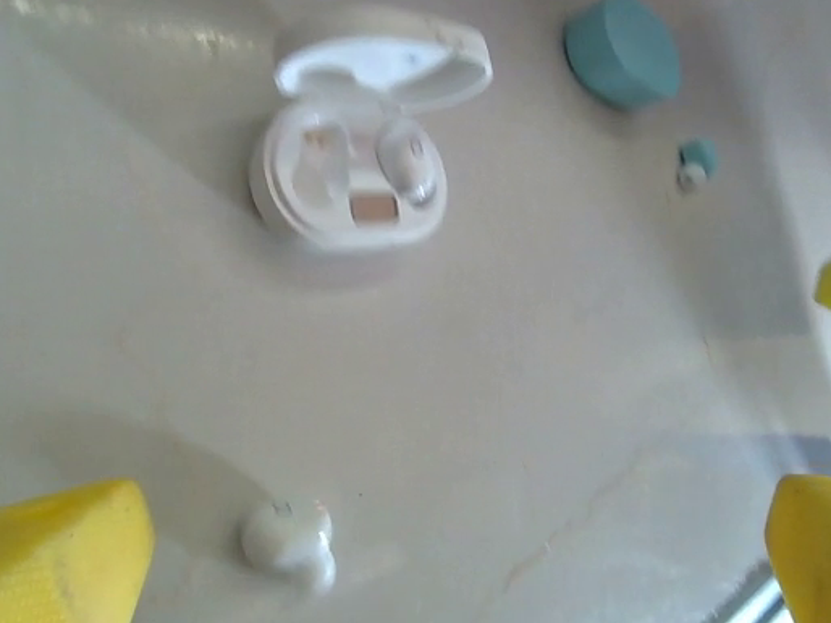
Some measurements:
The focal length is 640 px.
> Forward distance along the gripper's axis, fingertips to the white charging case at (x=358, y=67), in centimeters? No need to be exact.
Something like 10 centimeters.
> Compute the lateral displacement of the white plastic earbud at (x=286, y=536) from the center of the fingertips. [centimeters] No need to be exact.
Around 4 centimeters to the left.
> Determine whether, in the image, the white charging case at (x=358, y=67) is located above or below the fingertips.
In the image, the white charging case at (x=358, y=67) is above the fingertips.
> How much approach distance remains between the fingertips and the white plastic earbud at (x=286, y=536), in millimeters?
Roughly 38 millimeters ahead of the tips.
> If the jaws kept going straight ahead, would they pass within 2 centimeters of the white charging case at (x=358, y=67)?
no
